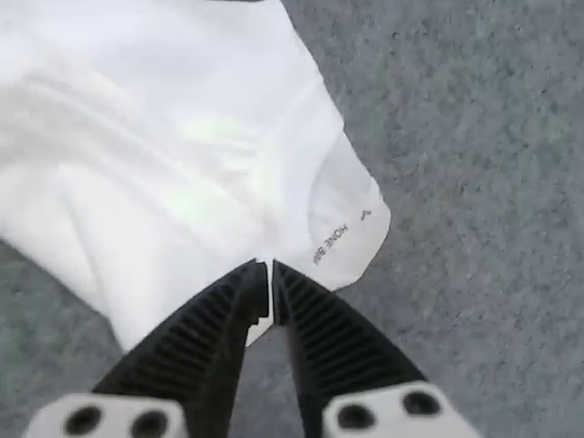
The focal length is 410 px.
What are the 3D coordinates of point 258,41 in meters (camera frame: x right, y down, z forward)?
(-0.011, -0.069, 0.166)

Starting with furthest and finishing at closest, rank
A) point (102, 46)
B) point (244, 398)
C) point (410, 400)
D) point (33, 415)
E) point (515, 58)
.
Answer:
point (515, 58)
point (244, 398)
point (33, 415)
point (102, 46)
point (410, 400)

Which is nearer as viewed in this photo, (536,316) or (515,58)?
(515,58)

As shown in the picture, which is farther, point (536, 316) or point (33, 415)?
point (536, 316)

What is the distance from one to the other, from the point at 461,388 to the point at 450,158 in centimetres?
15.0

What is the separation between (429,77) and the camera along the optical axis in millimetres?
208

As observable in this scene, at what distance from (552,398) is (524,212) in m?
0.162

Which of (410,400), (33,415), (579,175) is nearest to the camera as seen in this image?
(410,400)

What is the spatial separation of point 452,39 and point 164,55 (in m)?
0.143

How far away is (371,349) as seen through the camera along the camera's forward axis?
0.093 meters

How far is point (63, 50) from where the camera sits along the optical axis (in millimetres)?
138

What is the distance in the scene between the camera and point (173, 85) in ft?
0.499

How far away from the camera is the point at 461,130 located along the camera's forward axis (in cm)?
22.4

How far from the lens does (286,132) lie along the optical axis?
165mm

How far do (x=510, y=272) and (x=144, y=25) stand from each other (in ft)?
0.811

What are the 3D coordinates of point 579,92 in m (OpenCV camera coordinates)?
(0.182, -0.075, 0.258)

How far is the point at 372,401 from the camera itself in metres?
0.075

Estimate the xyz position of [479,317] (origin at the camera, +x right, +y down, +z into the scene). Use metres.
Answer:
(0.120, 0.065, 0.260)

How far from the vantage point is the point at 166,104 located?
0.151m

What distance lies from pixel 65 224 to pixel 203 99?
6.7cm

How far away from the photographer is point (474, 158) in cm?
23.1

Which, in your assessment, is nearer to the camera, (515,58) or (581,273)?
(515,58)

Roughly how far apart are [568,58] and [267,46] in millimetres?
196
